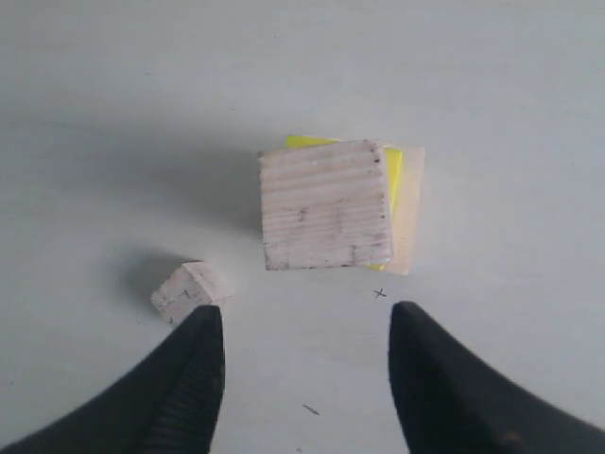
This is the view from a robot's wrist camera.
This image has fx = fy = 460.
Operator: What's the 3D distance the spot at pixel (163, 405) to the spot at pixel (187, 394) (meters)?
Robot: 0.014 meters
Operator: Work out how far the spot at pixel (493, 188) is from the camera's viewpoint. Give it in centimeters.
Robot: 34.7 centimeters
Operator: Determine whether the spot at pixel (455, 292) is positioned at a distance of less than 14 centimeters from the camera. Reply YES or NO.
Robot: NO
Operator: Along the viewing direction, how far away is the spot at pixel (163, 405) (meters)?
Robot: 0.074 meters
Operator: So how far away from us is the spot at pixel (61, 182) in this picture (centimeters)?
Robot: 44.3 centimeters
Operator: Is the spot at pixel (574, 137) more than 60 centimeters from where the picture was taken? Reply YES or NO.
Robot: NO
